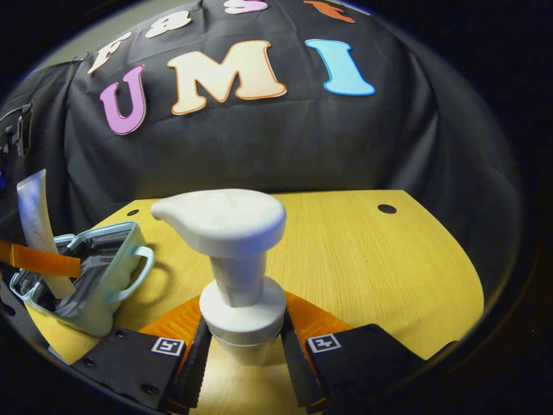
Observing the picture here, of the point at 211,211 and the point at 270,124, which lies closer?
the point at 211,211

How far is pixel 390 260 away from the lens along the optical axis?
284mm

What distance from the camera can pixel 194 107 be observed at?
0.472 meters

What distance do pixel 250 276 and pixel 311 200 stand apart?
502 millimetres

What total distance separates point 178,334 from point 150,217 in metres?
0.589

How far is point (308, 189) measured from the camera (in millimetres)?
620

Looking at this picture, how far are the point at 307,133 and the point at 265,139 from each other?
134 mm

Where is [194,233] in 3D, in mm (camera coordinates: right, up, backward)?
(-28, -10, -58)

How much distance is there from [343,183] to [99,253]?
2.577 ft

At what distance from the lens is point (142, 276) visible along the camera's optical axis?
0.210 m

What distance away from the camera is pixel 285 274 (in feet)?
0.941

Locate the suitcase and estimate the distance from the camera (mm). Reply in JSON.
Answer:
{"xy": [103, 289], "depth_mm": 156}

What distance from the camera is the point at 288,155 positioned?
560mm

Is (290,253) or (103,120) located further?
(103,120)

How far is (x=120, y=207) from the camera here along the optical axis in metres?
0.673

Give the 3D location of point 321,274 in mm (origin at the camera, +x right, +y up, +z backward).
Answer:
(77, -122, -280)

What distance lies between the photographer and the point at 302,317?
95 mm

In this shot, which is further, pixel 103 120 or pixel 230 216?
pixel 103 120

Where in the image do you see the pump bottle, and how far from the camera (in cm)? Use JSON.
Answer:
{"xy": [234, 270], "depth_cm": 6.7}
